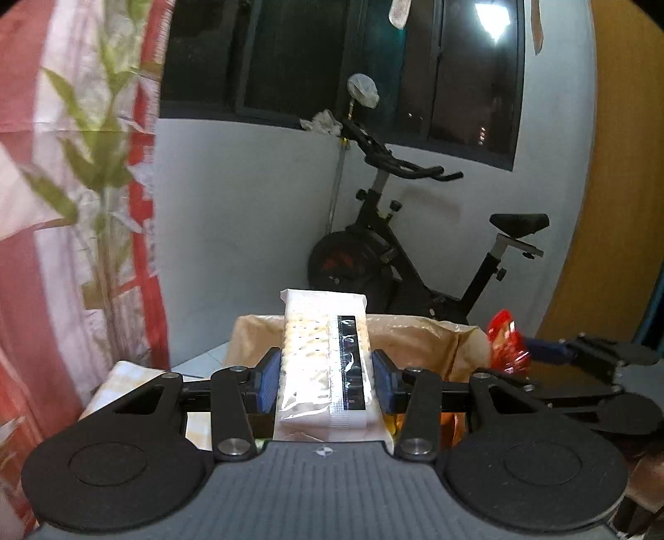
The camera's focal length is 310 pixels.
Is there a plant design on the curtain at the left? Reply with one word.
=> Yes
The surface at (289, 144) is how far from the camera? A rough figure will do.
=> About 4 feet.
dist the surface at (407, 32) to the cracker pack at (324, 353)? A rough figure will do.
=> 6 feet or so.
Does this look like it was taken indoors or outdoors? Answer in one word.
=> Indoors
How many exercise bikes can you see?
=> There is one exercise bike.
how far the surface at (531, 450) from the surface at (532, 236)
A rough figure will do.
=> Looks like 4 feet.
